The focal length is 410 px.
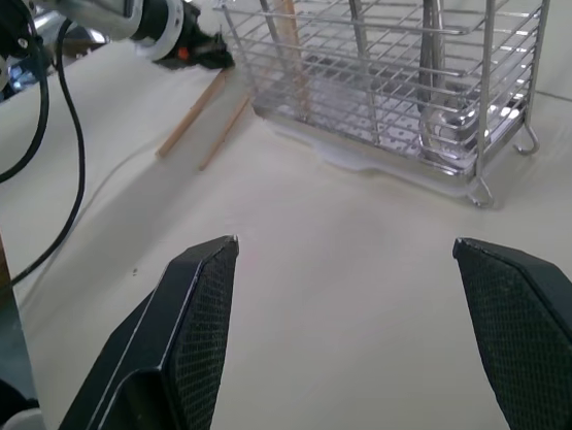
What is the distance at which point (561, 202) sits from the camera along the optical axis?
22.7 cm

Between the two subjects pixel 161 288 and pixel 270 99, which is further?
pixel 270 99

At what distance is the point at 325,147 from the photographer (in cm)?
32.2

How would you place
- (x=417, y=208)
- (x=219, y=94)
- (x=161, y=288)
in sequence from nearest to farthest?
1. (x=161, y=288)
2. (x=417, y=208)
3. (x=219, y=94)

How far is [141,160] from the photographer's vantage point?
401mm

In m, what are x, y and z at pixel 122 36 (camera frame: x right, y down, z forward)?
(-0.142, -0.154, 0.352)

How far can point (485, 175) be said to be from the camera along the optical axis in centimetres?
24.5

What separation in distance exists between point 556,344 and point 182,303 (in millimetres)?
58

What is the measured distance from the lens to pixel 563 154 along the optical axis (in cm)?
24.9

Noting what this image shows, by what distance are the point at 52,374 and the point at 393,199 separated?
9.69 inches

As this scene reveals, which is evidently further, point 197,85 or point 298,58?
point 197,85

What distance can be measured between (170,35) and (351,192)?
235 mm

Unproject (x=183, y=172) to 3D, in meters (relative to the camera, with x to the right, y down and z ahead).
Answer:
(-0.091, -0.038, 0.364)

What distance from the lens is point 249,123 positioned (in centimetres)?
38.9

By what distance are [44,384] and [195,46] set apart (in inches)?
12.85

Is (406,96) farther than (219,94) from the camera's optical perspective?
No

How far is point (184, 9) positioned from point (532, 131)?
320 mm

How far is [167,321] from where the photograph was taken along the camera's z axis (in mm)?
62

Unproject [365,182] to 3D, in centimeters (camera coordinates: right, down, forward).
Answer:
(5.6, -2.3, 28.6)

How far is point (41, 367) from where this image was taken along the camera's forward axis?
0.26m

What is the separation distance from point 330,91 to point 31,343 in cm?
27.3

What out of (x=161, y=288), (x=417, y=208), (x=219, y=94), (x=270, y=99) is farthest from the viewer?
(x=219, y=94)

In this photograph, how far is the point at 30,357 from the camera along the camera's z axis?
268 mm
